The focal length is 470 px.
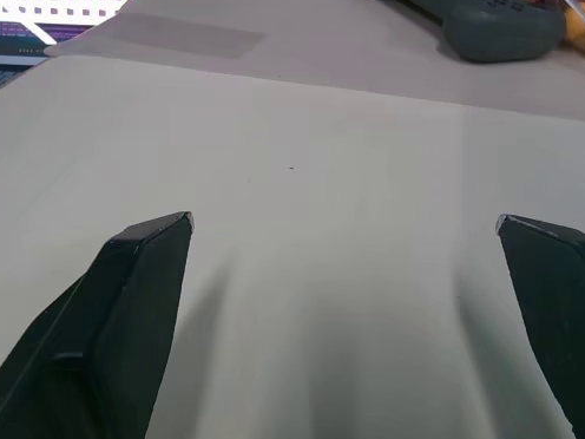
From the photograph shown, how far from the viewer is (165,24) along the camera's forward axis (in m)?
0.292

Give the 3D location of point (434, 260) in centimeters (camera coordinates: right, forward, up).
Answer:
(4.4, 14.4, -1.3)

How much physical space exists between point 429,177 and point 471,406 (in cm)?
9.2

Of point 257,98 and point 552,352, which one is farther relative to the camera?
point 257,98

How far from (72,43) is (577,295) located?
0.906 feet

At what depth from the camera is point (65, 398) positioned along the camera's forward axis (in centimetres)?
6.2

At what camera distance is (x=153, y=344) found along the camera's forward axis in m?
0.080

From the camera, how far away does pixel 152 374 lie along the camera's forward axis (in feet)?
0.261

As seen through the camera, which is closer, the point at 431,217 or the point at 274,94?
the point at 431,217

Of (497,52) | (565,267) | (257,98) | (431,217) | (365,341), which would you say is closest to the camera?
(565,267)

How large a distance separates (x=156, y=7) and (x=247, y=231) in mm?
246

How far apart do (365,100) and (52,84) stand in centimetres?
14.8

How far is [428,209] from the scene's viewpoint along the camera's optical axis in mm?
162

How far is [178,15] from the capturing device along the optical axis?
0.310 meters

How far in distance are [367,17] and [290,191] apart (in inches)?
9.49

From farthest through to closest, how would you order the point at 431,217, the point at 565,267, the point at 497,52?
the point at 497,52
the point at 431,217
the point at 565,267

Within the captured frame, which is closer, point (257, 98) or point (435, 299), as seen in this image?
point (435, 299)

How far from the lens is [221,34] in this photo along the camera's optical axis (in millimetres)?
284

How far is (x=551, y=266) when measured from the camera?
82mm

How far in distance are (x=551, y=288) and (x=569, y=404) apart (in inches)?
0.77

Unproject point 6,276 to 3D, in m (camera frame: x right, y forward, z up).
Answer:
(-0.076, 0.126, -0.015)

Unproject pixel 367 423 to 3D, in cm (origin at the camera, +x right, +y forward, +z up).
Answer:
(1.7, 10.5, -4.6)

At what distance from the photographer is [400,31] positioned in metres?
0.326
